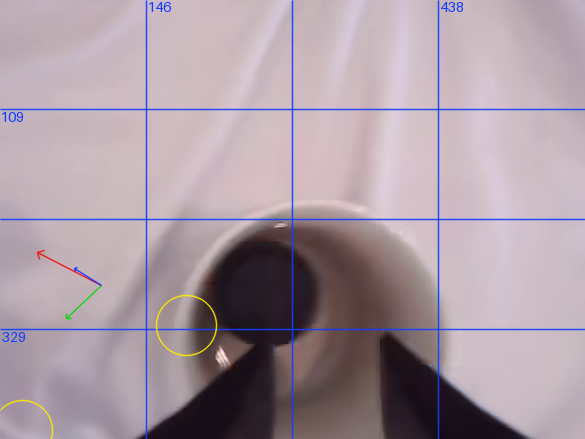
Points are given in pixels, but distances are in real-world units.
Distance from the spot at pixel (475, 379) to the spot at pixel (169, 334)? Around 0.146 metres
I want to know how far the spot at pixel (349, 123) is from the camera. Around 0.271 metres
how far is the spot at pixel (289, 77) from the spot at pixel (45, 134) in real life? Around 0.107 metres
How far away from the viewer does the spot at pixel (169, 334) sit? Around 0.245 metres
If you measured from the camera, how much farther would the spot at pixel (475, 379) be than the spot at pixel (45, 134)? Around 0.038 metres
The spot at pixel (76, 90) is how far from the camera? Around 0.245 metres
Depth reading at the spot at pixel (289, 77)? Around 0.266 metres
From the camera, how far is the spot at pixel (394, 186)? Around 0.276 metres
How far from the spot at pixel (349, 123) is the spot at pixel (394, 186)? Around 0.037 metres
